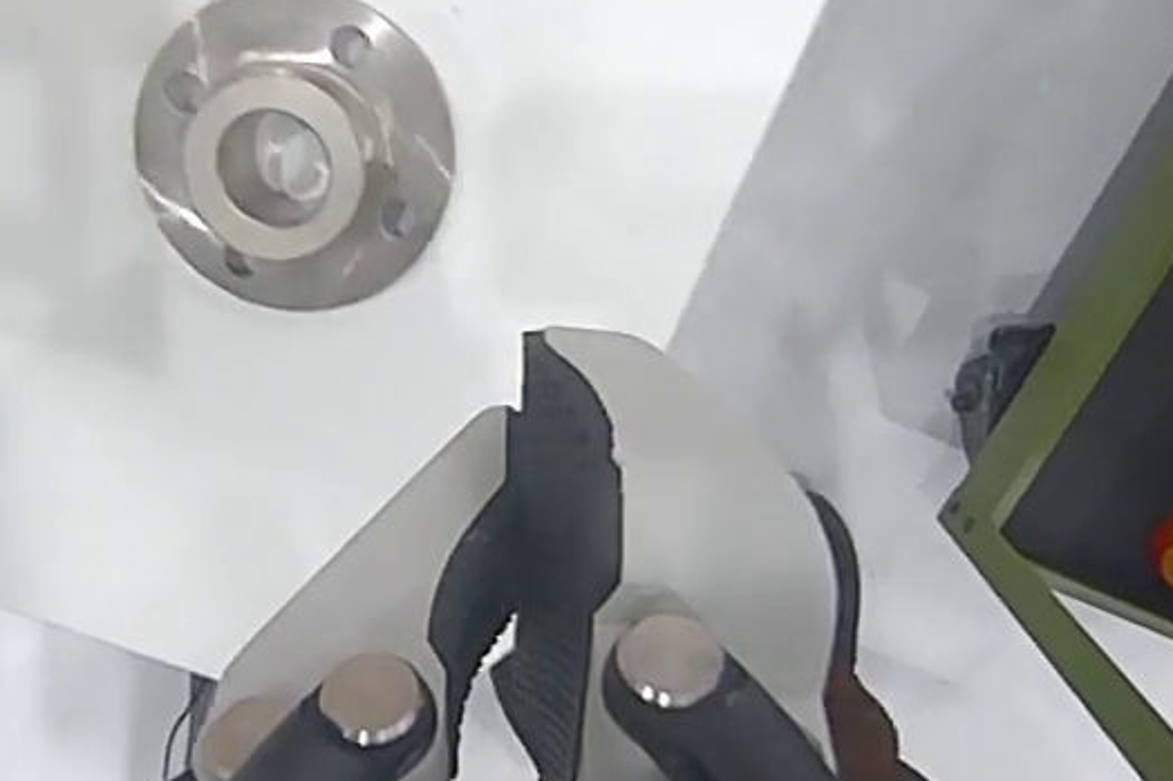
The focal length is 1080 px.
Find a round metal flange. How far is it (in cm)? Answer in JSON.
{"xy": [289, 124], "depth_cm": 17.8}
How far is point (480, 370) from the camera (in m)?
0.205
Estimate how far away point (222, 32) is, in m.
0.181
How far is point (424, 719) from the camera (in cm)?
8.5
